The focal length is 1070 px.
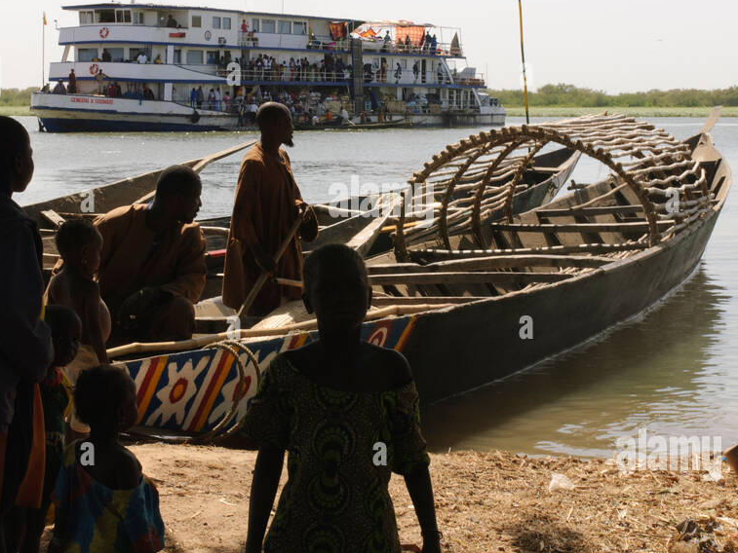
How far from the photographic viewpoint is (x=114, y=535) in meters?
2.86

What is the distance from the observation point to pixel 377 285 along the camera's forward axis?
359 inches

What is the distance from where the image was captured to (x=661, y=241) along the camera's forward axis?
10112mm

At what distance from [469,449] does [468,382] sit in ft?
2.71

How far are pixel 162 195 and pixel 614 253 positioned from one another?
587 centimetres

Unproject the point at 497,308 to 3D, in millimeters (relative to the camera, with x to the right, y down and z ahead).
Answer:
(897, 219, 7448)

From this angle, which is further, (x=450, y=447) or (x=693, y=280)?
(x=693, y=280)

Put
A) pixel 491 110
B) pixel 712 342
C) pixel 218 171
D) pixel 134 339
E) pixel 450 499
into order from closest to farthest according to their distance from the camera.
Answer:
pixel 450 499, pixel 134 339, pixel 712 342, pixel 218 171, pixel 491 110

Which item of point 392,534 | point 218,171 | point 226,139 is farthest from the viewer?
point 226,139

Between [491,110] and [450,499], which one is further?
[491,110]

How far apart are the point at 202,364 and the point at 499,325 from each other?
275cm

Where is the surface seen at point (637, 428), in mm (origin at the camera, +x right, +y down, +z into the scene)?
(1898, 1078, 7585)

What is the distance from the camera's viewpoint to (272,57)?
179 feet

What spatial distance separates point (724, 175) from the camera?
14.0 m

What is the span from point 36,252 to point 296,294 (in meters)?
4.14

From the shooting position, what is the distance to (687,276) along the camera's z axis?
526 inches

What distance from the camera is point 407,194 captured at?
34.7 feet

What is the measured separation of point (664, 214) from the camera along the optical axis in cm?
1140

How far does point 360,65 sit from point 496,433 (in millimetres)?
52097

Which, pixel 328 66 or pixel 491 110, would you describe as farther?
pixel 491 110

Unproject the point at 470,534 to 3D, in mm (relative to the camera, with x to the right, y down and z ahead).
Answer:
(420, 1064, 4448)

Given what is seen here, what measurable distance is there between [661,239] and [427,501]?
27.6ft

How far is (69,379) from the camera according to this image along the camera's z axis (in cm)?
473
